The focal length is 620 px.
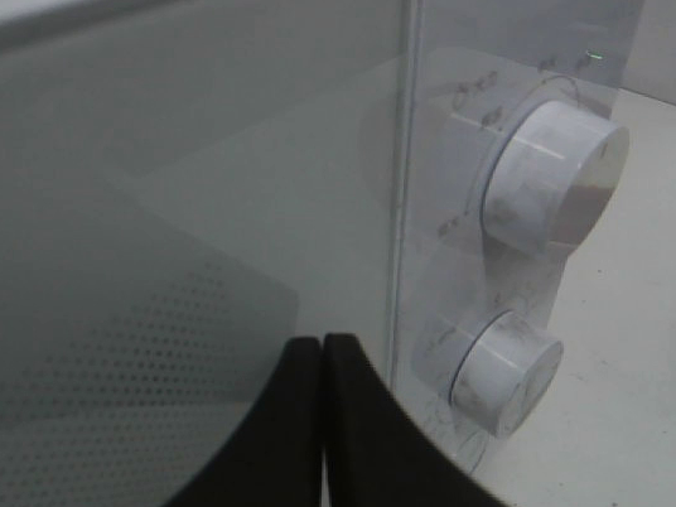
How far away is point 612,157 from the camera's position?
0.535 ft

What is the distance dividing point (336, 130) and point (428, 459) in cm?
5.9

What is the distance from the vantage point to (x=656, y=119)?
0.582 meters

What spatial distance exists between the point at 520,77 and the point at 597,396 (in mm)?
267

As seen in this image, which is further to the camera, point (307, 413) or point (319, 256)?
point (319, 256)

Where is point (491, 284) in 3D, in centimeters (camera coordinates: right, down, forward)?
(4.9, 1.0, 20.2)

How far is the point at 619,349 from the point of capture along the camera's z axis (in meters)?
0.388

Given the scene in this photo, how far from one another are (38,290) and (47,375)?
0.014 meters

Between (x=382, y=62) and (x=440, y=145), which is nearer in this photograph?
(x=382, y=62)

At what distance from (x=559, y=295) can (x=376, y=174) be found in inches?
12.80

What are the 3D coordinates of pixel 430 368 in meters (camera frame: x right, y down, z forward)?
(0.029, 0.036, 0.199)

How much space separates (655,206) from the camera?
0.489m

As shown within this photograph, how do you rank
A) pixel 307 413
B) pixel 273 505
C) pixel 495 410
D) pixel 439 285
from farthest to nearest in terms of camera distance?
pixel 495 410 → pixel 439 285 → pixel 307 413 → pixel 273 505

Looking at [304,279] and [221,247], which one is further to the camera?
[304,279]

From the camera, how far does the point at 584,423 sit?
0.352m

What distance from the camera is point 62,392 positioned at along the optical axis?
9.2cm

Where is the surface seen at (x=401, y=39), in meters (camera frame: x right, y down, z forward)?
(0.012, -0.040, 0.114)

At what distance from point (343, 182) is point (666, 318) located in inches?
13.96

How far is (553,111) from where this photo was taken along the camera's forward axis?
0.159 m

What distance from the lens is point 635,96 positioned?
2.011 ft

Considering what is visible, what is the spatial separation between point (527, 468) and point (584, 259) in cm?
17.3

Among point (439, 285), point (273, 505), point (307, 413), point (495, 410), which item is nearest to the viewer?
point (273, 505)

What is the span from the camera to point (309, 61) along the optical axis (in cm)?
9.9
